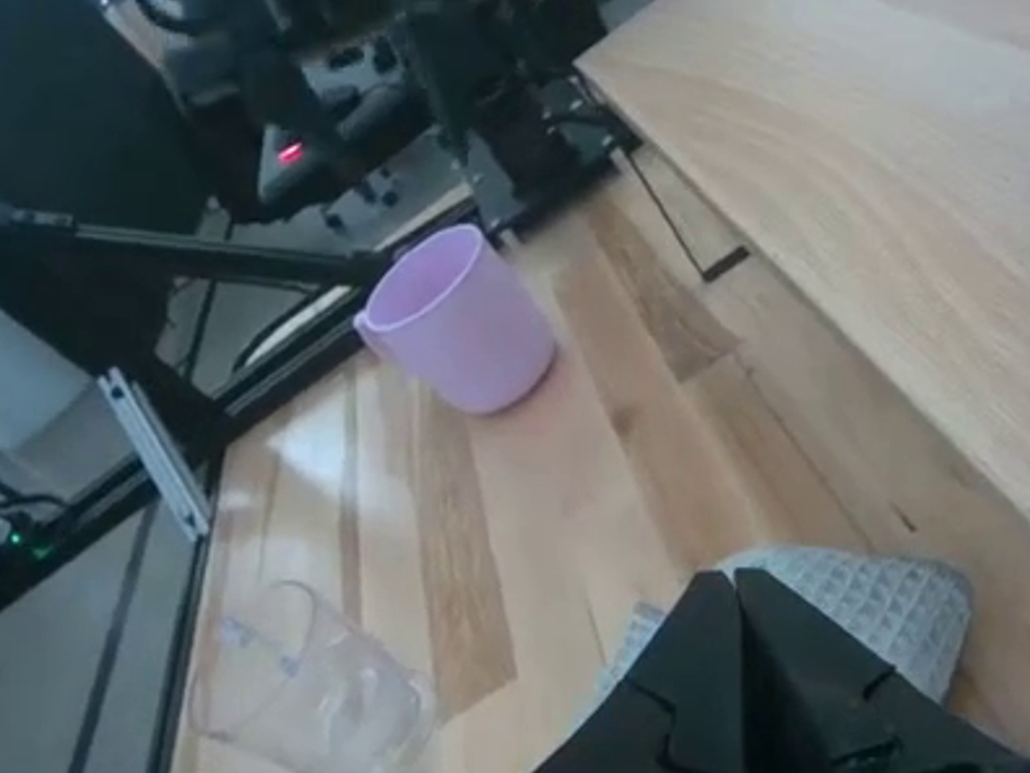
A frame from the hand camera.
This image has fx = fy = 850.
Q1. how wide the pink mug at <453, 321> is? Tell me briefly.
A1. Something like 11.7 centimeters.

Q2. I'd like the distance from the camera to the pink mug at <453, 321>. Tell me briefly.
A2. The depth is 47.5 centimeters.

